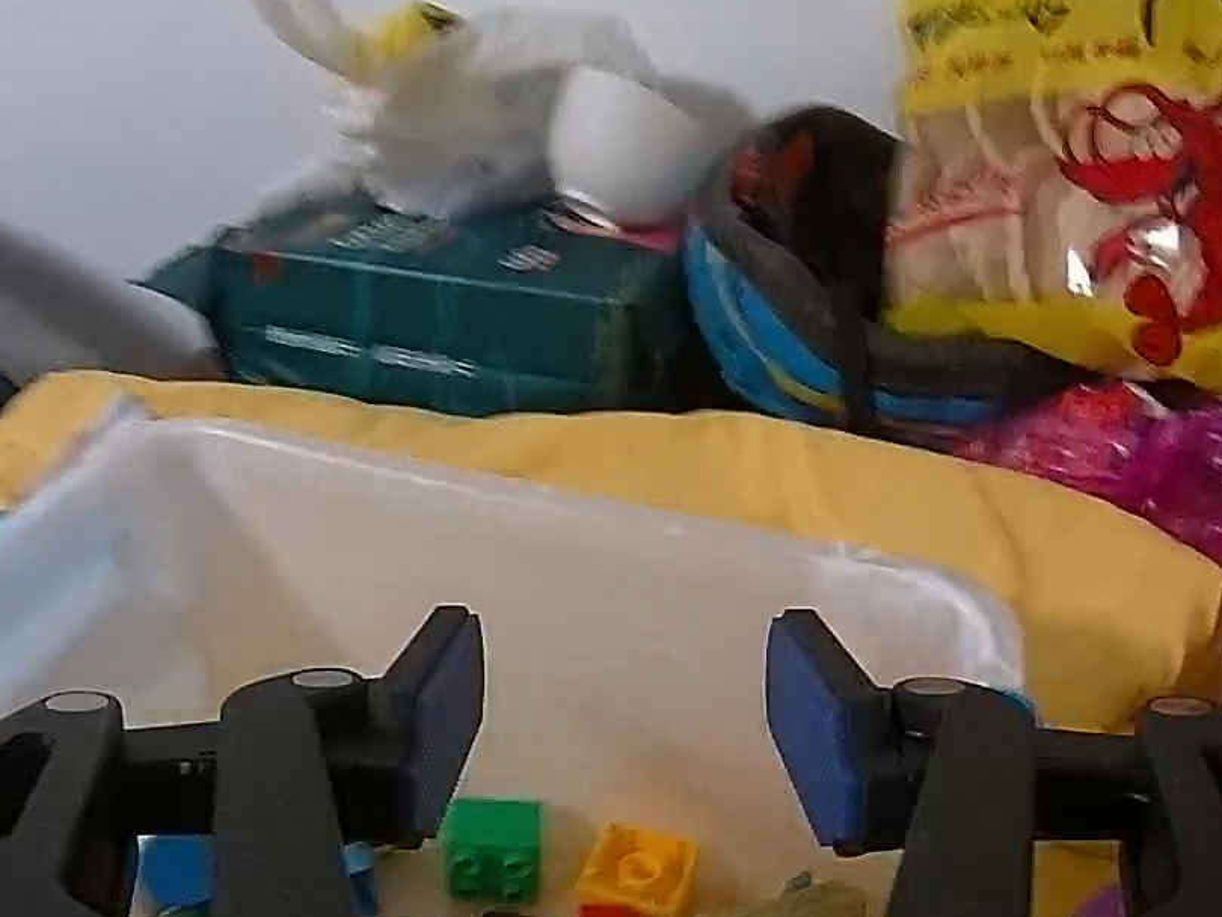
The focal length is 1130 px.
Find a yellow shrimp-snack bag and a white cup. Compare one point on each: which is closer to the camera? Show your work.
Yellow shrimp-snack bag: at (1109, 159), depth ≈ 46.4 cm
White cup: at (626, 144), depth ≈ 61.8 cm
Compare the depths: 46.4 < 61.8
Answer: yellow shrimp-snack bag
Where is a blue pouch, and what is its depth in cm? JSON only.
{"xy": [792, 340], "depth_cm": 53.0}
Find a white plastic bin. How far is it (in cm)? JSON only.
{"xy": [400, 551], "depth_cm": 33.5}
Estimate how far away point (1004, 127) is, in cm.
51.9
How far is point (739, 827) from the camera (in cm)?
33.0
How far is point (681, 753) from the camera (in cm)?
32.8
